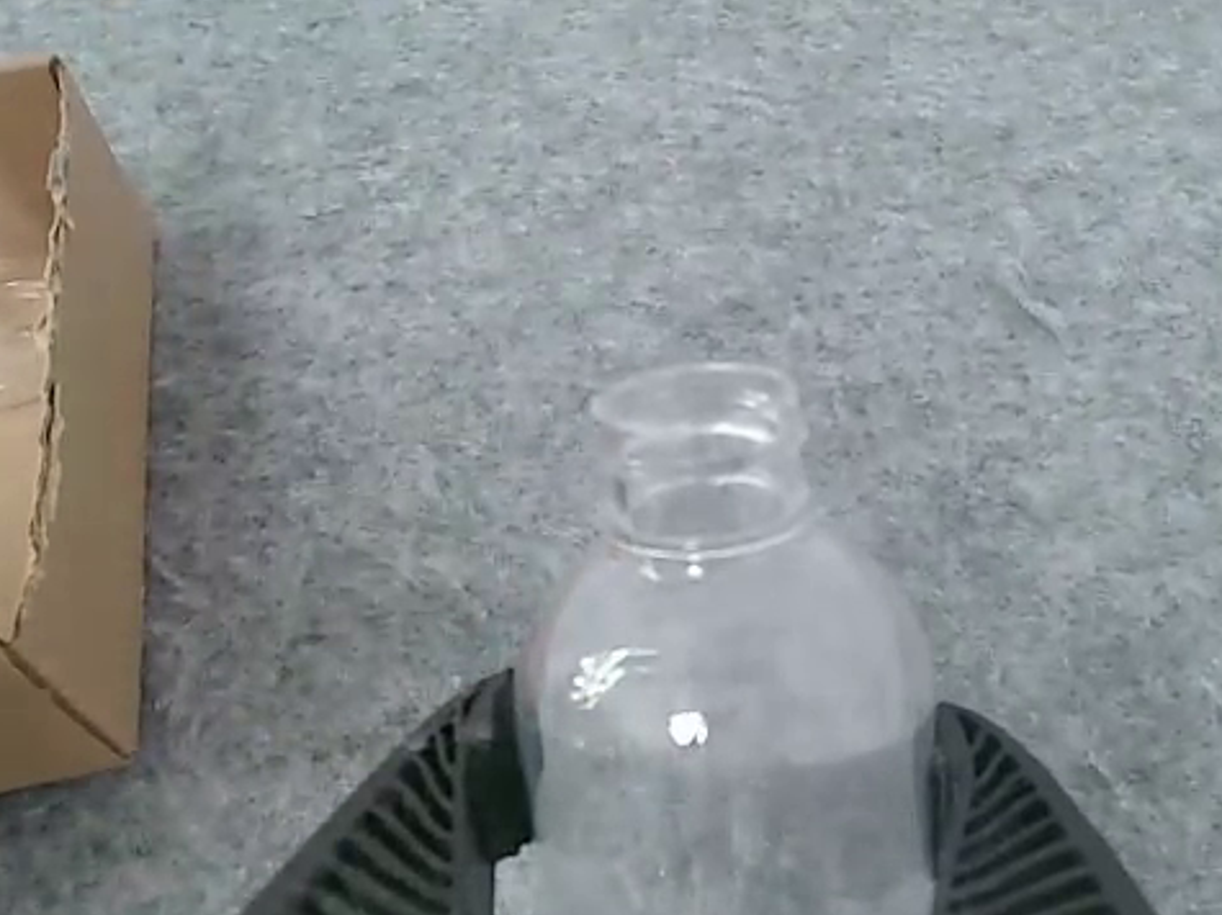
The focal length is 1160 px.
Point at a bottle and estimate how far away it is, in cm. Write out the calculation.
Position in the image: (662, 818)
Edge pixels: (526, 751), (924, 751)
Apparent size = 924 − 526 = 398 px
Real size ≈ 4.5 cm
Distance = focal length × real size ÷ apparent size = 1160 × 4.5 ÷ 398 = 13.1 cm
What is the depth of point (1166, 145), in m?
0.315
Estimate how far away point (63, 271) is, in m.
0.235
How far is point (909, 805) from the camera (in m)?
0.129
